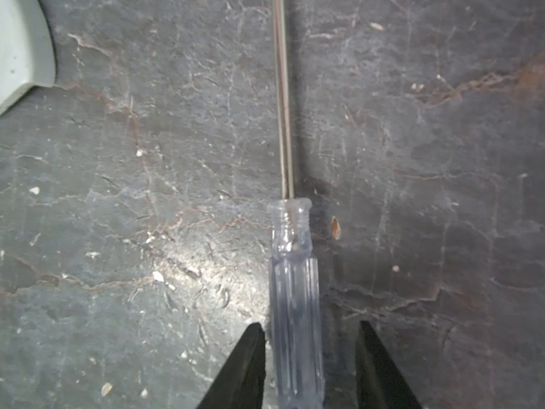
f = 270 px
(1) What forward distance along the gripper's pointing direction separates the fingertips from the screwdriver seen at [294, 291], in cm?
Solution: 0.6
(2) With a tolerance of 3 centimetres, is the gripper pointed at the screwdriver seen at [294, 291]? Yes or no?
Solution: Yes.
